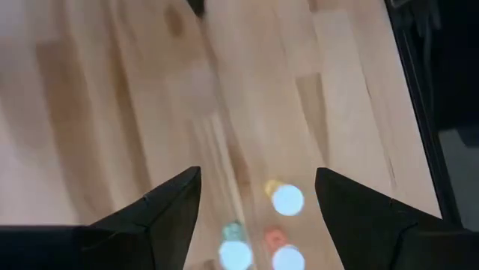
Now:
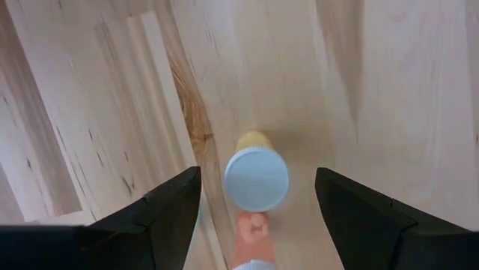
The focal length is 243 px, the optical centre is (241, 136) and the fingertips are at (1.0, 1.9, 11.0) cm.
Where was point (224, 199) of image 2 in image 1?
[256, 223]
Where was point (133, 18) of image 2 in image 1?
[206, 118]
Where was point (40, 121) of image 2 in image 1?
[146, 179]
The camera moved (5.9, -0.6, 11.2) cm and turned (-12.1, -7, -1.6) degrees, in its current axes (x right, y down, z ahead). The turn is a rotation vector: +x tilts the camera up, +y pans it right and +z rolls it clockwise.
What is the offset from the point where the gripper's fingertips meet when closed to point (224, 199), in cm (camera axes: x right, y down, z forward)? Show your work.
Same point in image 1: (256, 223)
Lens distortion: small
Corrected for the turn = (256, 223) rotated by (12.1, 7, 1.6) degrees = (283, 170)
Shift in x = 283 - 224 = 59 px
Pixels from centre = 283 - 241 = 42 px
Depth = (focal length × move right - pixels from centre × move ahead) / shift = (243 × 5.9 - 42 × 11.2) / 59 = (1433.7 - 470.4) / 59 = 963.3 / 59 = 16.3 cm
Right of the camera = (x - centre x) × depth / focal length = (224 - 241) × 16.3 / 243 = -1.1 cm
Down from the camera = (y - centre y) × depth / focal length = (199 - 136) × 16.3 / 243 = 4.2 cm
From the fingertips = (right, down, depth) - fingertips = (-1.1, 4.2, 16.3) - (1.0, 1.9, 11.0) = (-2.1, 2.3, 5.3) cm
Between the fingers? no
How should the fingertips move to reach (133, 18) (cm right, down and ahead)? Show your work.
Same point in image 1: (206, 118)
Lens distortion: small
Corrected for the turn = (206, 118) rotated by (12.1, 7, 1.6) degrees = (237, 65)
Shift in x = 237 - 133 = 104 px
Pixels from centre = 237 - 241 = -4 px
Depth = (focal length × move right - pixels from centre × move ahead) / shift = (243 × 5.9 - (-4) × 11.2) / 104 = (1433.7 - (-44.8)) / 104 = 1478.5 / 104 = 14.2 cm
Right of the camera = (x - centre x) × depth / focal length = (133 - 241) × 14.2 / 243 = -6.3 cm
Down from the camera = (y - centre y) × depth / focal length = (18 - 136) × 14.2 / 243 = -6.9 cm
From the fingertips = (right, down, depth) - fingertips = (-6.3, -6.9, 14.2) - (1.0, 1.9, 11.0) = (-7.3, -8.8, 3.2) cm
Between the fingers? no
